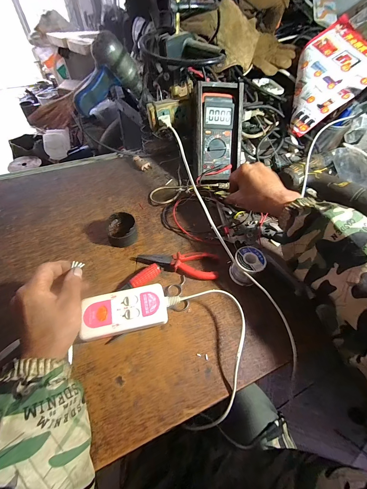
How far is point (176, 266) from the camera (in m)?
0.404
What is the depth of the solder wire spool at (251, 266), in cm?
39.8
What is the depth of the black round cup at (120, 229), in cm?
44.0
